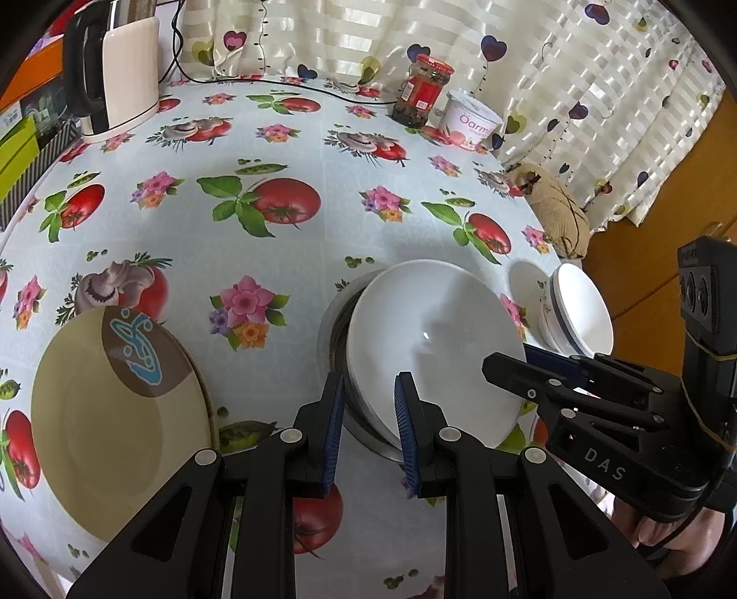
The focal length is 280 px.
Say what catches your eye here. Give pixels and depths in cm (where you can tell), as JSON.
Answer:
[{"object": "steel bowl", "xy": [339, 332]}, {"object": "jar", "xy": [424, 90], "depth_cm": 34.7}]

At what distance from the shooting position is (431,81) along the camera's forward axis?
12.98 inches

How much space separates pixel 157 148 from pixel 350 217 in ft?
0.865

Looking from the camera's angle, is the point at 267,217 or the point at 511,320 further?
the point at 267,217

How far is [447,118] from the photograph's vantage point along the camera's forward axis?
0.408 meters

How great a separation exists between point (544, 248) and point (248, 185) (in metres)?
0.395

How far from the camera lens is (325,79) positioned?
1.379ft

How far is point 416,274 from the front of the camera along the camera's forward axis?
159 millimetres

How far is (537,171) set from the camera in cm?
57.2

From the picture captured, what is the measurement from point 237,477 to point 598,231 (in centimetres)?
114.9

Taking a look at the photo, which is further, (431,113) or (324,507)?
(431,113)

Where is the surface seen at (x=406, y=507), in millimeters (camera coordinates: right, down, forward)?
(27, 133, 156)

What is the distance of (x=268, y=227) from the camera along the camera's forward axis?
225 millimetres

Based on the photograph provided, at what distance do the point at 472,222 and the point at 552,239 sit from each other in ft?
1.248

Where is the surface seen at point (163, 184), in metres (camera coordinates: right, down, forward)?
(-0.204, -0.125, 0.211)

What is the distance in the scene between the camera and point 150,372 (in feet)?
0.403

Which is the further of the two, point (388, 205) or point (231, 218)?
point (388, 205)

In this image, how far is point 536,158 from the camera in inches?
24.57
